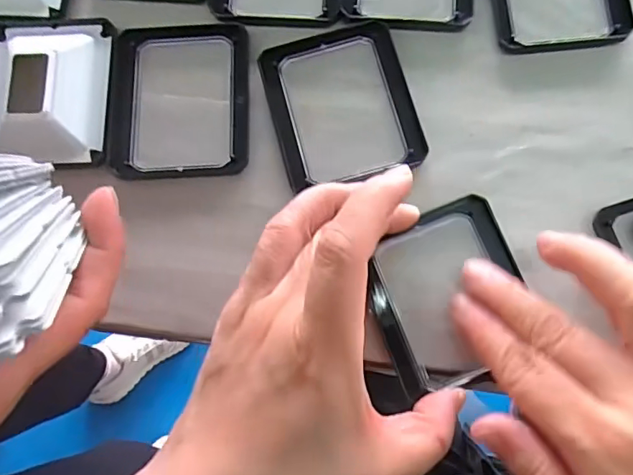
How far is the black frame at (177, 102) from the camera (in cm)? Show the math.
Opposite edges: (177, 26), (177, 177)
Real size ≈ 7.7 cm
Size in the image = 177 − 26 = 151 px
Focal length ≈ 500 px
Depth = focal length × real size / size in the image = 500 × 7.7 / 151 = 25.5 cm
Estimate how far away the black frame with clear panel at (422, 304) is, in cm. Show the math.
Opposite edges: (420, 216), (484, 373)
Real size ≈ 7.9 cm
Size in the image = √((484 − 420)² + (373 − 216)²) = 170 px
Depth = focal length × real size / size in the image = 500 × 7.9 / 170 = 23.2 cm
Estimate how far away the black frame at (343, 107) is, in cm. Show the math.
Opposite edges: (322, 33), (363, 180)
Real size ≈ 7.6 cm
Size in the image = √((363 − 322)² + (180 − 33)²) = 153 px
Depth = focal length × real size / size in the image = 500 × 7.6 / 153 = 24.8 cm
